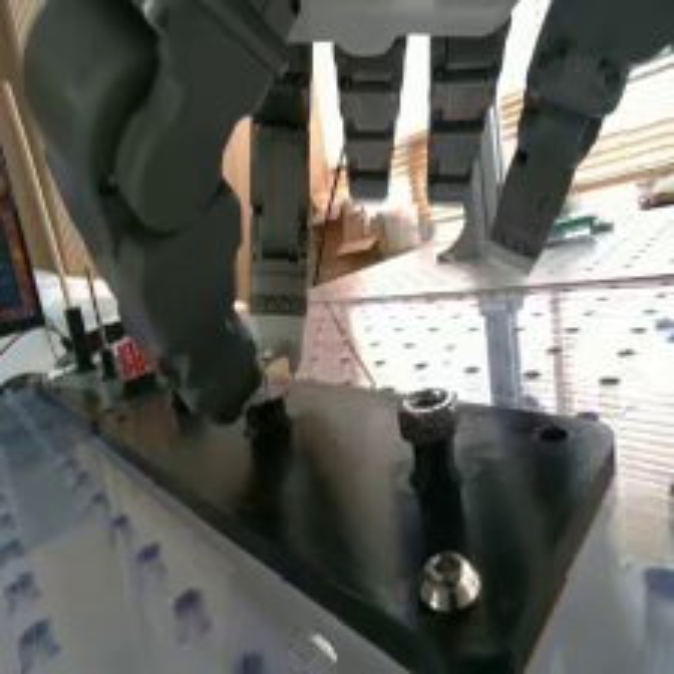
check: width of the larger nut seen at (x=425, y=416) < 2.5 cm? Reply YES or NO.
YES
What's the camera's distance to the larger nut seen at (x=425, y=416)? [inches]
It's roughly 3.4 in from the lens.
